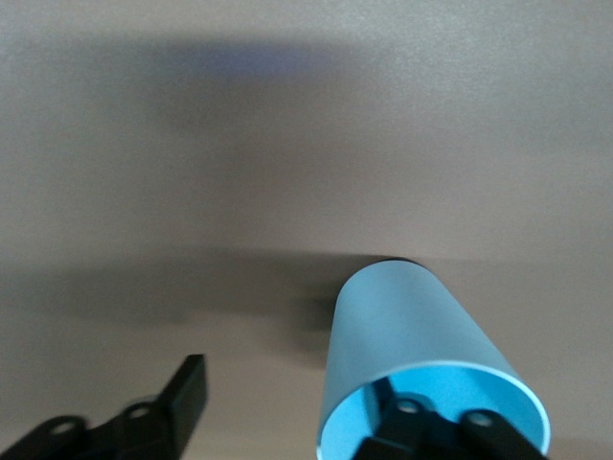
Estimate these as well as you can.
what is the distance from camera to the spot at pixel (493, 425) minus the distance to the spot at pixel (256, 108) Just about -6.4 centimeters.
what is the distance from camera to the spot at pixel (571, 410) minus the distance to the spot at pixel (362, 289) Just about 6.0 centimeters.
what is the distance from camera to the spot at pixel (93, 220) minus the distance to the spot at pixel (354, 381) Just about 6.7 centimeters.
